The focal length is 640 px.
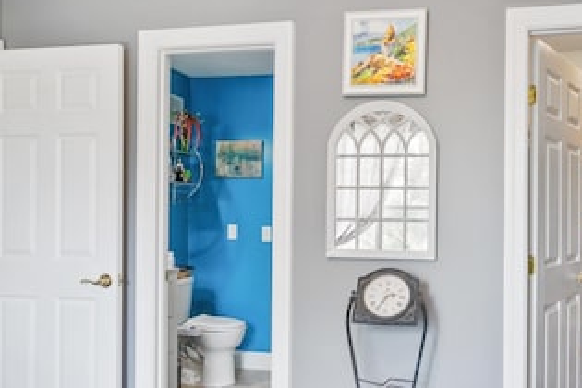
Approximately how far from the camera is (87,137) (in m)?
3.17

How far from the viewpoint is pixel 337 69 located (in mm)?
2845

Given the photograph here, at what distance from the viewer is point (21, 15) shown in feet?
11.4

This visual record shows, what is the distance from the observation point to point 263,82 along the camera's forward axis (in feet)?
16.7

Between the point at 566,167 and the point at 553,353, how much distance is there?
2.97 feet

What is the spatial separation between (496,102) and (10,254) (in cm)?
237

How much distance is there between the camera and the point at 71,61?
3201 mm

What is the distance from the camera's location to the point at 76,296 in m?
3.16

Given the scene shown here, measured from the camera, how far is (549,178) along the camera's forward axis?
2.79 metres

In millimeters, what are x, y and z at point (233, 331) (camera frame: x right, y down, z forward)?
(-378, 946, 4472)

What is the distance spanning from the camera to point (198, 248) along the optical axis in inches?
205

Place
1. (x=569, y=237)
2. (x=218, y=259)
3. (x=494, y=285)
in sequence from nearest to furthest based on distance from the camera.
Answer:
(x=494, y=285), (x=569, y=237), (x=218, y=259)

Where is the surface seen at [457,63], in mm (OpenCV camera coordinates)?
(705, -550, 2674)

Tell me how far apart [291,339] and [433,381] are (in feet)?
2.15

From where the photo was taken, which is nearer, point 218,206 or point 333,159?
point 333,159

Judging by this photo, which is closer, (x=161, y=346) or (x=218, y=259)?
(x=161, y=346)

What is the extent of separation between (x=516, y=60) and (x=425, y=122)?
45 centimetres

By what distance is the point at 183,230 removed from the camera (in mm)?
5211

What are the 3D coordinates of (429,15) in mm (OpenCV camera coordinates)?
(594, -758, 2719)

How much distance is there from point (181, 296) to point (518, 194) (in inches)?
103

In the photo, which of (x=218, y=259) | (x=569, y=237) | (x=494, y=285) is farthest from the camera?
(x=218, y=259)

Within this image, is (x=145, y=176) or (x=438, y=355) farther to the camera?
(x=145, y=176)

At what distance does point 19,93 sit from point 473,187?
218 cm
